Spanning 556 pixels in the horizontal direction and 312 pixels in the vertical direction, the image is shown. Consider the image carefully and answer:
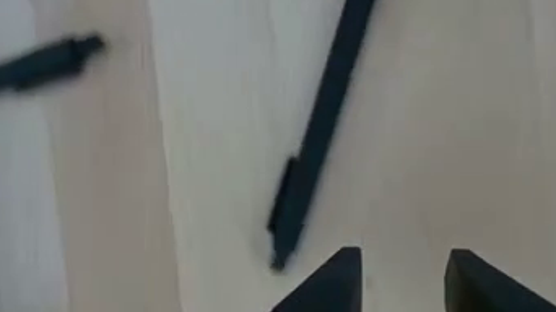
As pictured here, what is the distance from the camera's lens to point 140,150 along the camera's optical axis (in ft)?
0.706

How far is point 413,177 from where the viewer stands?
0.187 metres

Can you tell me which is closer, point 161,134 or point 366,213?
point 366,213

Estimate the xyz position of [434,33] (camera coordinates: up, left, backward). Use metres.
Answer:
(0.044, -0.056, -0.185)

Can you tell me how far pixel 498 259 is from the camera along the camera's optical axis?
0.587 feet

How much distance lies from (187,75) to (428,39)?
91 millimetres

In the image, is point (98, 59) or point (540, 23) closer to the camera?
point (540, 23)

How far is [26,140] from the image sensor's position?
0.749 feet

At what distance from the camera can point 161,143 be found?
21.3cm

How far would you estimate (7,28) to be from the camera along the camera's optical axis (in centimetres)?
23.0

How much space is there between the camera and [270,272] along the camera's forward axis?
0.661 ft

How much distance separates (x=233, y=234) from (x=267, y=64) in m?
0.066

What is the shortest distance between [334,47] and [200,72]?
0.052 metres

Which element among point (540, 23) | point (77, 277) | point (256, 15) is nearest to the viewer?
point (540, 23)

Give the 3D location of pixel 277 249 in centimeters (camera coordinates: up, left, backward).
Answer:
(-3.5, 0.0, -19.9)

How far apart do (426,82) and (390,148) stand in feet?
0.089

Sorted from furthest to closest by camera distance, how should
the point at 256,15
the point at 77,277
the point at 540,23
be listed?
the point at 77,277
the point at 256,15
the point at 540,23

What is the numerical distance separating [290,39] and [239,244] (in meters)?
0.080

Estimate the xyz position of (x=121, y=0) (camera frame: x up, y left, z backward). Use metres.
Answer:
(0.059, 0.059, -0.217)

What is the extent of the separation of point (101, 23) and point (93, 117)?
0.120ft

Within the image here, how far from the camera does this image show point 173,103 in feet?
0.694

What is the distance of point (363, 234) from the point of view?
0.630 feet

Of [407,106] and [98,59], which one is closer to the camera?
[407,106]
